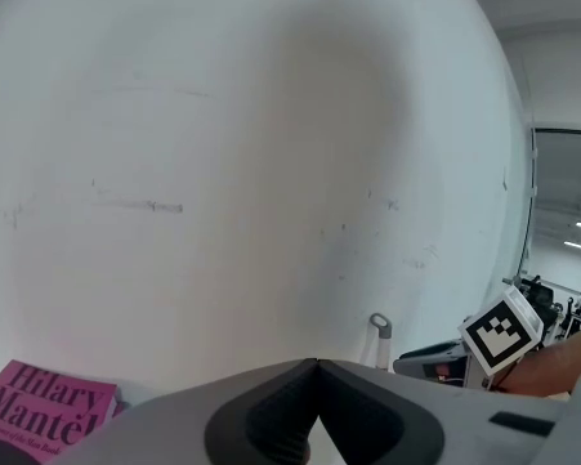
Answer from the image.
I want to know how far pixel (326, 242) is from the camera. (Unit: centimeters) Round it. 23
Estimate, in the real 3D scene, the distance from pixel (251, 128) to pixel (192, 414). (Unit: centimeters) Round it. 21
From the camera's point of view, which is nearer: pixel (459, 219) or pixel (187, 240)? pixel (187, 240)
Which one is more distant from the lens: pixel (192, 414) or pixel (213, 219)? pixel (213, 219)
